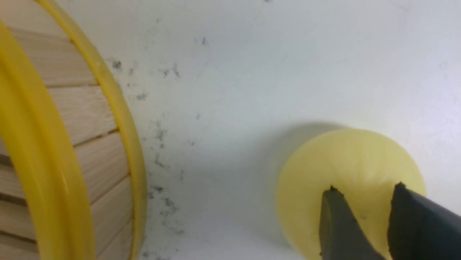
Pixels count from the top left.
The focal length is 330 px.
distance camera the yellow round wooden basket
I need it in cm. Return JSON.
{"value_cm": 8.6}
